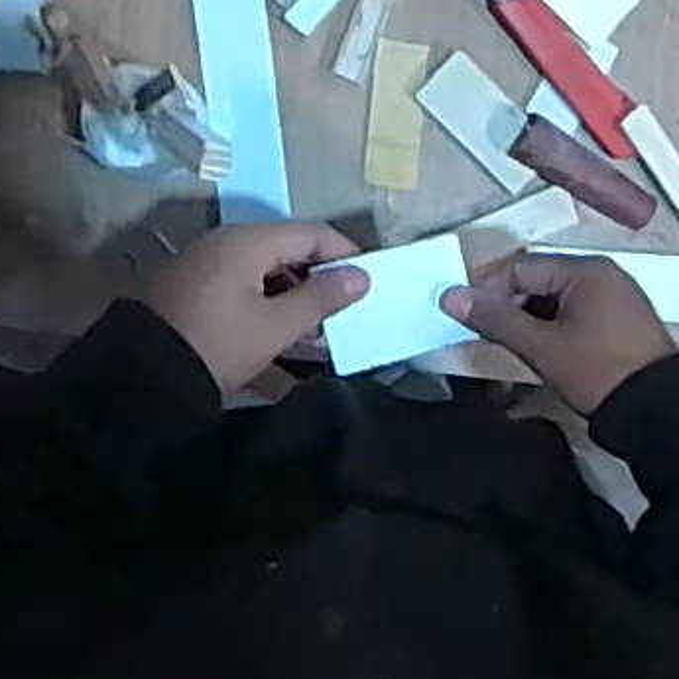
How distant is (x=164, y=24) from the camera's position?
0.707 metres

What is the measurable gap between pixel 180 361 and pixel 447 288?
14.2 cm

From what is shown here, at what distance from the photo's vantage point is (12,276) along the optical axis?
0.745 metres

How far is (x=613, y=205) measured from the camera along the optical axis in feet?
2.289

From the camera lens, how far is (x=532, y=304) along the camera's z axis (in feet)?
1.872

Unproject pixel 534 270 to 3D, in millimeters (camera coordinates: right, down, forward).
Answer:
(97, -35, 560)

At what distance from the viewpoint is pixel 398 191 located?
28.60 inches

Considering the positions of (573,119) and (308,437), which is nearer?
(308,437)

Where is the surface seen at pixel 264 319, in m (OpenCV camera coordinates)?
(-0.034, -0.009, 0.526)

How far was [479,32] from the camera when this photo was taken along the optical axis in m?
0.703

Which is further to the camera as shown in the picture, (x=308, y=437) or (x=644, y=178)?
(x=644, y=178)

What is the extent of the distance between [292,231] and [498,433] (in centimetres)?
14.2

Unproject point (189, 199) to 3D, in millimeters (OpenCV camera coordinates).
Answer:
(-91, -86, 714)

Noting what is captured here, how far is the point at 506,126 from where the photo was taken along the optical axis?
2.276ft

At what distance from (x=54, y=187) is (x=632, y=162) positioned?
36.0 centimetres

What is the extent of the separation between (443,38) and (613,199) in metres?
0.146

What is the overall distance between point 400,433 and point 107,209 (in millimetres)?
293

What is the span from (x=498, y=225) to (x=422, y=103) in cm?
9.0

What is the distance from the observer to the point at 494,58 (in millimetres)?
707

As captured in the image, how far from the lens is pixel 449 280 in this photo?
1.850 ft
